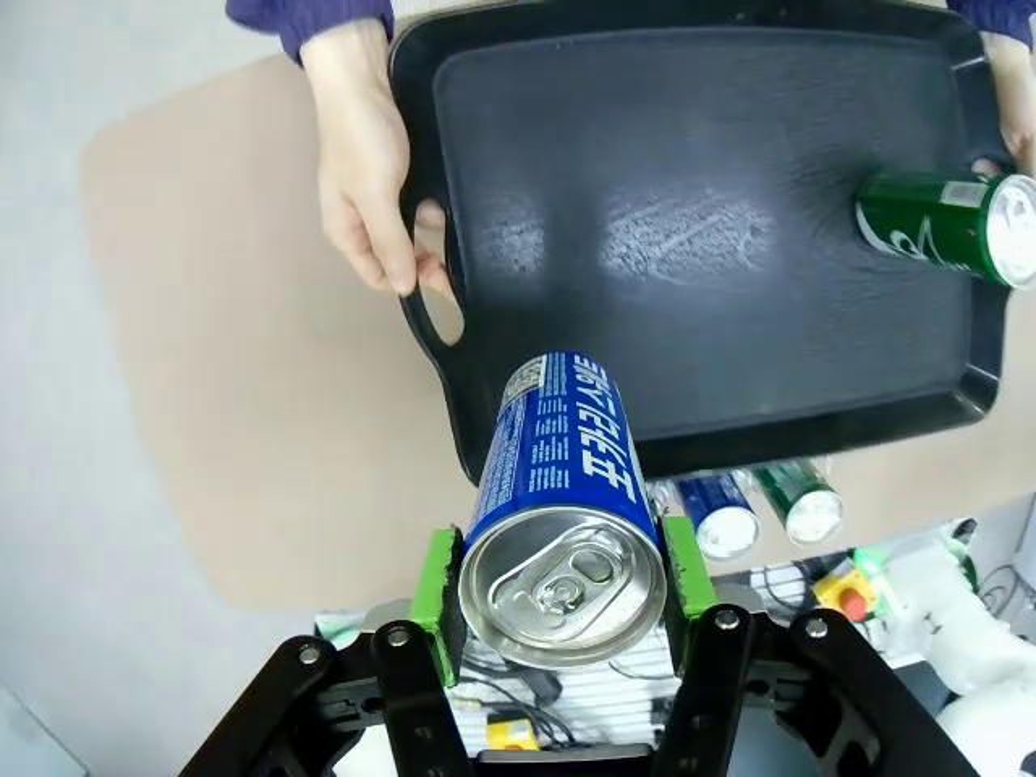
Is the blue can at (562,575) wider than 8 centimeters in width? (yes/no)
No

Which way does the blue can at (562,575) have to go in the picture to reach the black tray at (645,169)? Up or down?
up

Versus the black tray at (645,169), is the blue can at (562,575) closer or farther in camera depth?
closer

